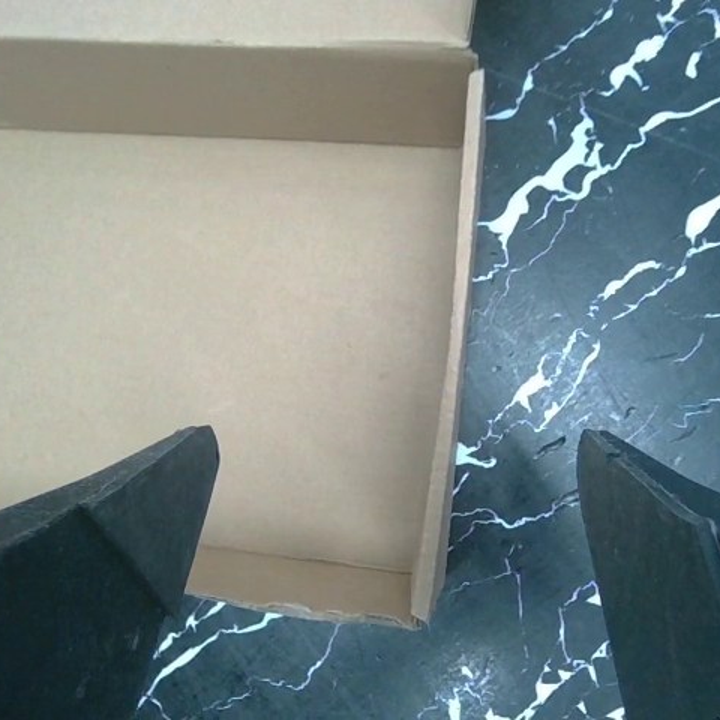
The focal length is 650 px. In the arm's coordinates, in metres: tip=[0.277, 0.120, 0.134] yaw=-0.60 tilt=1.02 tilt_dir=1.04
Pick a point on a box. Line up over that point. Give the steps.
Box: pixel (135, 224)
Going straight down, the gripper lands at: (435, 449)
Gap right in the image ~ -0.133 m
Gap up in the image ~ 0.100 m
Image right, in the arm's axes = (cos(yaw), sin(yaw)) = (cos(-0.60), sin(-0.60)) = (0.825, -0.565)
Image up, in the arm's axes = (-sin(yaw), cos(yaw)) = (0.565, 0.825)
Move = gap right * image right + gap up * image up = -0.133 * (0.825, -0.565) + 0.100 * (0.565, 0.825) = (-0.053, 0.158) m
Target = tip + move = (0.277, 0.120) + (-0.053, 0.158) = (0.224, 0.278) m
Distance to move = sqrt((-0.053)**2 + 0.158**2) = 0.167 m
Lined up to begin with (within 0.02 m)? 0.167 >= 0.02, so no
